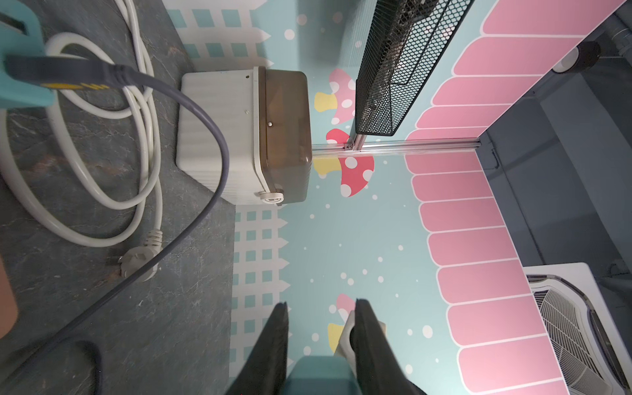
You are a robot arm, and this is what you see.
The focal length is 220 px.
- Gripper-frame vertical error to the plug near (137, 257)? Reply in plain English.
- You'd move 6.6 centimeters down.
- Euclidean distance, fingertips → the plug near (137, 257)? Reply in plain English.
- It's 22.1 centimeters.
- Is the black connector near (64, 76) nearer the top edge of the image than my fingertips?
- Yes.
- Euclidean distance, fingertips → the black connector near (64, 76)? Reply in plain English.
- It's 14.0 centimeters.
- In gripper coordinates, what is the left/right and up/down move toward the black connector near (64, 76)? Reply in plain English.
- Shift 10.4 centimeters left and 8.7 centimeters up.
